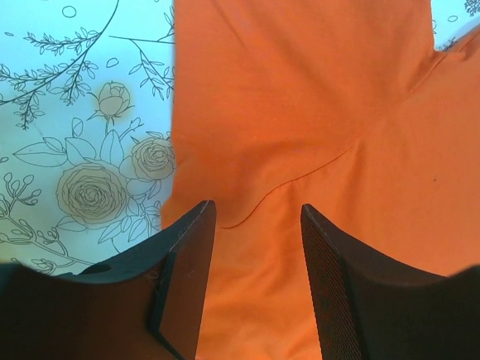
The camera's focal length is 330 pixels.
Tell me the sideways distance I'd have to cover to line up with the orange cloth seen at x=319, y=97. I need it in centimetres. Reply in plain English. The left/right gap between the gripper fingers and the orange cloth seen at x=319, y=97 measures 4.0 centimetres to the right.
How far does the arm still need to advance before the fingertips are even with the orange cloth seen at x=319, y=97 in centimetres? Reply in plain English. The gripper's remaining advance to be level with the orange cloth seen at x=319, y=97 is 8.7 centimetres.
